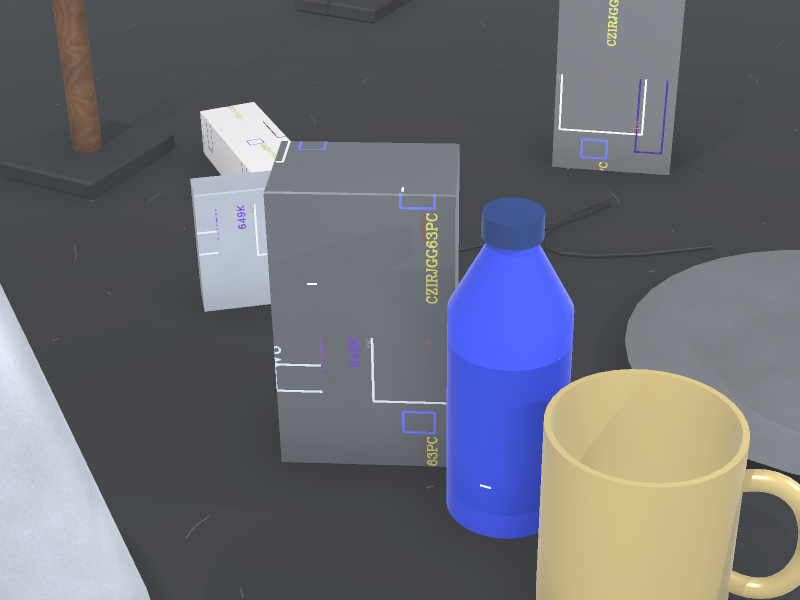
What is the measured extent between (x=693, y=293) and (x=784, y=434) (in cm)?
15.1

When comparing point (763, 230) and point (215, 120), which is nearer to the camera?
point (763, 230)

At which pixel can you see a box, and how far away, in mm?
[362,298], 730 mm

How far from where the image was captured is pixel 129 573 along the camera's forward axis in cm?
42.0

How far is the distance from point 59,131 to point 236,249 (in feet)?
1.034

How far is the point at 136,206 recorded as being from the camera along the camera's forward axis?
1067mm

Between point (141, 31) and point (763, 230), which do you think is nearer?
point (763, 230)

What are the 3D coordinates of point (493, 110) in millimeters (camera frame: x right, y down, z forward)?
(81, -163, 1219)

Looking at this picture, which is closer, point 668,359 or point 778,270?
point 668,359

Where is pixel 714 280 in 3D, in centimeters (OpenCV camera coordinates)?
(20.7, -1.3, 93.1)

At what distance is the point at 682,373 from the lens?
2.755 ft

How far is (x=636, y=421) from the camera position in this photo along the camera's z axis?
686 millimetres

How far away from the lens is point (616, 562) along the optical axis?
0.620 m

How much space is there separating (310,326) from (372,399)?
0.181 ft

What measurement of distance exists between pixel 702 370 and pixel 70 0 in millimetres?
544

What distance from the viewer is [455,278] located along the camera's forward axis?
72.7 cm

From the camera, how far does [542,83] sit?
1.271 m

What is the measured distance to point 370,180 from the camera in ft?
2.337
